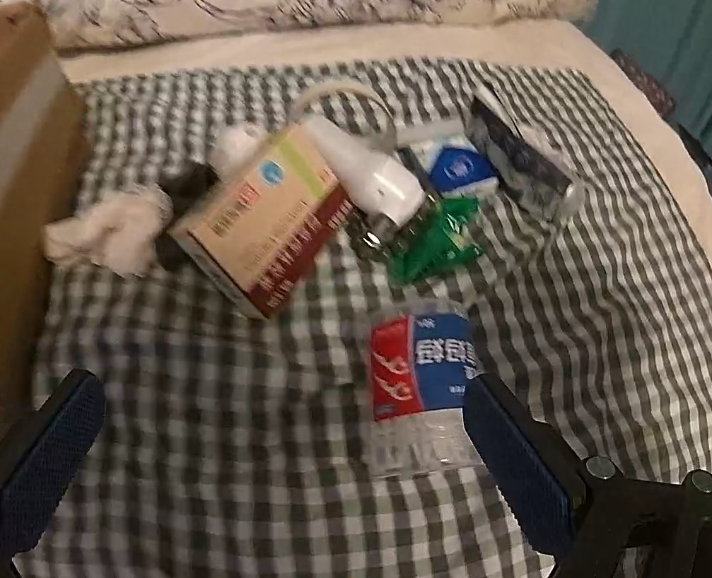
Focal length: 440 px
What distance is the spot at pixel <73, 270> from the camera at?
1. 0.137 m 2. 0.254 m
2

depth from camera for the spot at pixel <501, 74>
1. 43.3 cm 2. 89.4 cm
1

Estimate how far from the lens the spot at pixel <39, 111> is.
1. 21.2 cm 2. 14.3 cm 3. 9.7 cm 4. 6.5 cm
1

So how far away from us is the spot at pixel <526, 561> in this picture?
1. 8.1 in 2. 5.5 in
1

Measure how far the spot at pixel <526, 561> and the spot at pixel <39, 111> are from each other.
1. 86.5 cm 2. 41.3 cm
2

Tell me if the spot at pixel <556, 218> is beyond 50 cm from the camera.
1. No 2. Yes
1

